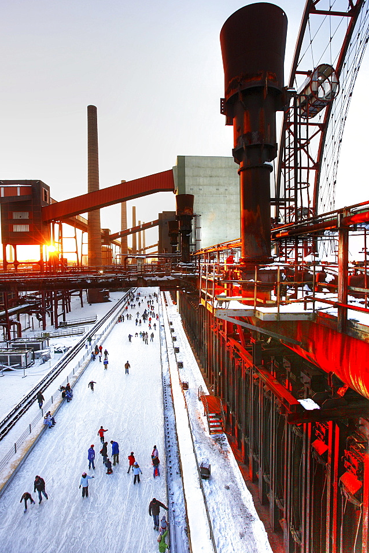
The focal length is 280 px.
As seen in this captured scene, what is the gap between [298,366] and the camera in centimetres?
627

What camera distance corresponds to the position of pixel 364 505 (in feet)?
13.0

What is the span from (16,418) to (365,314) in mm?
14230

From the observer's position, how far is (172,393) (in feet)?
48.3

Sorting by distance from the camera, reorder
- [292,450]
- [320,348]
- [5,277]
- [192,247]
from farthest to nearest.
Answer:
[192,247], [5,277], [292,450], [320,348]

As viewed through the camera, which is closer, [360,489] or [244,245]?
[360,489]

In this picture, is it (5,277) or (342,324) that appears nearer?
(342,324)

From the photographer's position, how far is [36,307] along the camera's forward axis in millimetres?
29948

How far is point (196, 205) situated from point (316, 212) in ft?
56.1

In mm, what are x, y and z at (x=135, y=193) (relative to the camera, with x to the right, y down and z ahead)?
(-5338, -9041, 30788)

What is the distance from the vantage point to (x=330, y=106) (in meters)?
14.5

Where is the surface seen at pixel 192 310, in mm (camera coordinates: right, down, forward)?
(595, 2568, 21964)

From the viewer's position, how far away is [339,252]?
3.50 m

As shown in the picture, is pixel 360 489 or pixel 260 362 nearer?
pixel 360 489

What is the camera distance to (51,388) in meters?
15.6

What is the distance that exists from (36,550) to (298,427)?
686cm

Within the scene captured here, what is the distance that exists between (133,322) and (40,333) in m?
9.95

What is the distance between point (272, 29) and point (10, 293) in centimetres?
3649

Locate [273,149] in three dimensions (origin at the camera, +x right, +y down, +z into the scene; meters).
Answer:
(2.01, -2.87, 6.36)

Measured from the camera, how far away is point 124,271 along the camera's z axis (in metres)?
17.9

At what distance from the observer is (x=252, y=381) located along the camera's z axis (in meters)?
7.93

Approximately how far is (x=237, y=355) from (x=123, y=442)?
5738 mm

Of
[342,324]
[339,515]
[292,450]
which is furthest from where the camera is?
[292,450]
